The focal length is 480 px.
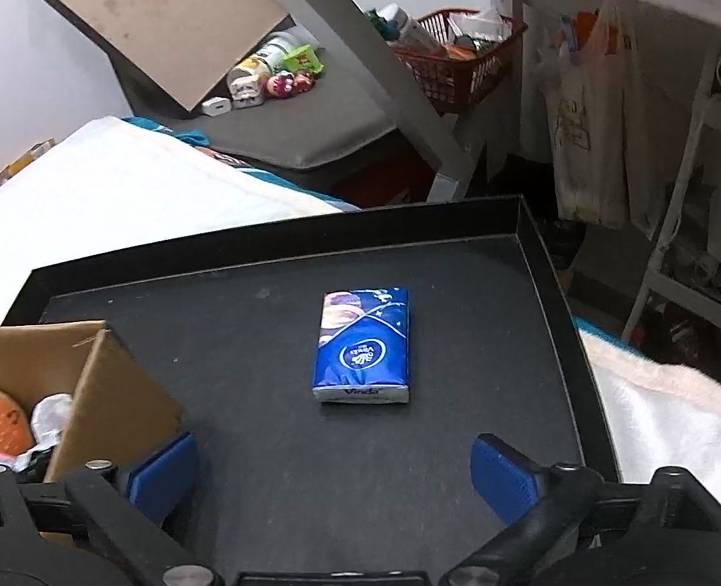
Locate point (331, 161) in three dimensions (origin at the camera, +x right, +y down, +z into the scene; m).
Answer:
(-0.030, -0.144, 0.518)

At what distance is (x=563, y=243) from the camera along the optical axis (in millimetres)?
631

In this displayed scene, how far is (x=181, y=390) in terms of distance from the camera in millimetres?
285

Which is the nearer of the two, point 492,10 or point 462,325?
point 462,325

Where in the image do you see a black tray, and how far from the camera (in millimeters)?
(255, 349), 299 millimeters

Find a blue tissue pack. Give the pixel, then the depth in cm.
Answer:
[364, 349], 26.1 cm

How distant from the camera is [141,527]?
2.52 inches

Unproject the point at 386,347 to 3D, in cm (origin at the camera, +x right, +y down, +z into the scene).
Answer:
(1.4, 2.9, 25.9)

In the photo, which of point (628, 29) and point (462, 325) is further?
point (628, 29)

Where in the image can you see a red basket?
(464, 54)

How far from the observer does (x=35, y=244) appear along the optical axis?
1.475 ft

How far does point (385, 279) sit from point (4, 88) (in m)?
1.526

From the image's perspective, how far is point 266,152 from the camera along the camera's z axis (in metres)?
0.542

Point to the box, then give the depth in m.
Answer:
(111, 394), 0.183 m

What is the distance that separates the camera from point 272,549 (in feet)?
0.688

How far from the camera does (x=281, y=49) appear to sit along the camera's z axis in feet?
2.452

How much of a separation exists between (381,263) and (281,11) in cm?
70.1

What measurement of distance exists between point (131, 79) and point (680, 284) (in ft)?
2.766

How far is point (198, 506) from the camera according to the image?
229 millimetres

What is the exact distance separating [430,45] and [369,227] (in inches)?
12.22

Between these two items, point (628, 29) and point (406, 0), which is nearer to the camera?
point (628, 29)
